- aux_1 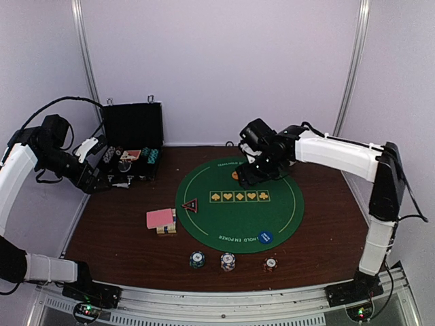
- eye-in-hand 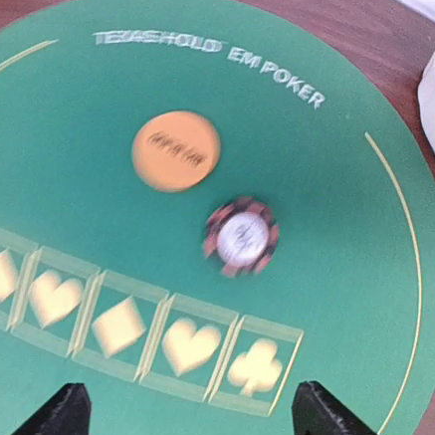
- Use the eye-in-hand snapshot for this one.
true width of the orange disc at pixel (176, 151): 5cm
